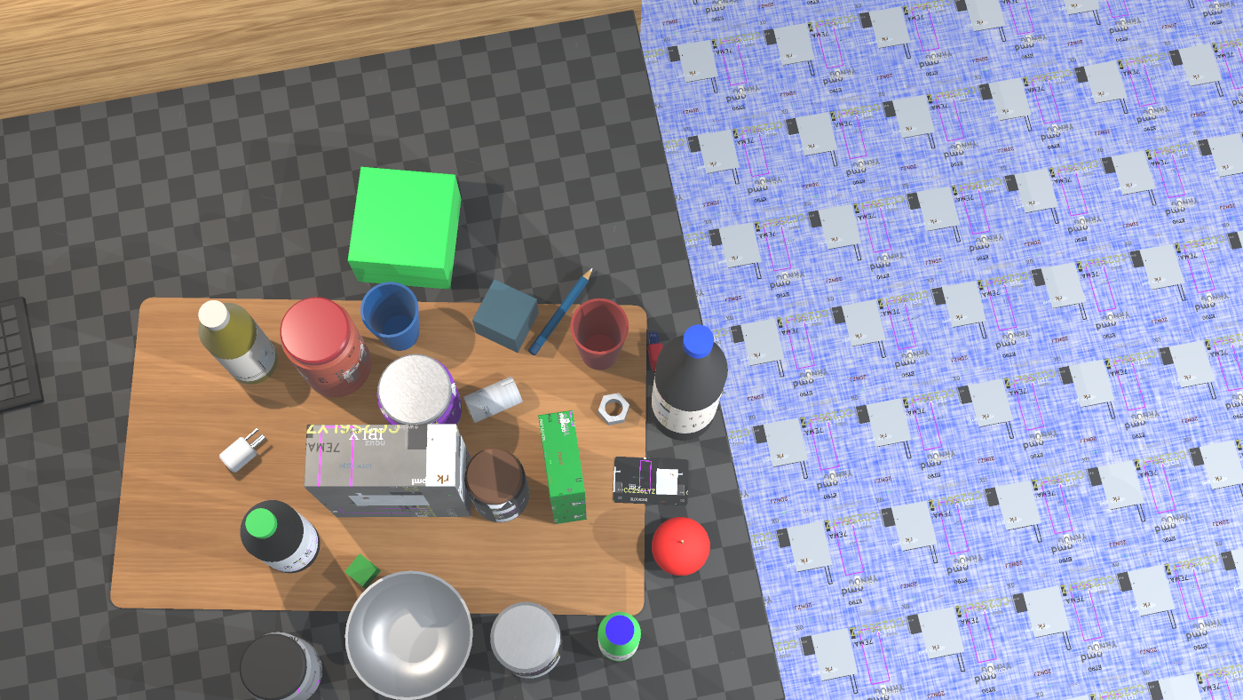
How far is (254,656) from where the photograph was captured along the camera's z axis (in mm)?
1596

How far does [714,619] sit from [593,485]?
8.08 inches

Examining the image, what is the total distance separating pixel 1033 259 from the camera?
8.298 ft

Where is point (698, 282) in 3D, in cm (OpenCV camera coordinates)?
(12.8, -11.2, 251.1)

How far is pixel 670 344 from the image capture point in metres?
1.584

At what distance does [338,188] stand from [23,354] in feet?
1.359

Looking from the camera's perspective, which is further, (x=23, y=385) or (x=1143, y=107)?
(x=1143, y=107)

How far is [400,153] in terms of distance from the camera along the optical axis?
1.849 metres

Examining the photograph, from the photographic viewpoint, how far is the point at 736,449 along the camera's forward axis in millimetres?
2437

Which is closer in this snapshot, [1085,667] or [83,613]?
[83,613]

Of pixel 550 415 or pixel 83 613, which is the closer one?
pixel 550 415

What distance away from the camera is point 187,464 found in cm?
174.2

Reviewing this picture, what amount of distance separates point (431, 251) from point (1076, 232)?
1.280 metres

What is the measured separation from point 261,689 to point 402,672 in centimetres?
16.2

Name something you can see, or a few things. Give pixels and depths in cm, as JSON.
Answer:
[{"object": "bottle", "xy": [688, 384], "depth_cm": 155.4}, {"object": "box", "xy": [563, 466], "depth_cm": 156.1}]

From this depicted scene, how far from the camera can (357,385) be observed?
1.749m

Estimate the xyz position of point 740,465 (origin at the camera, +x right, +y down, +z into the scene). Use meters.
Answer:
(0.192, 0.187, 2.430)

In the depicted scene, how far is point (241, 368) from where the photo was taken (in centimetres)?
169.8
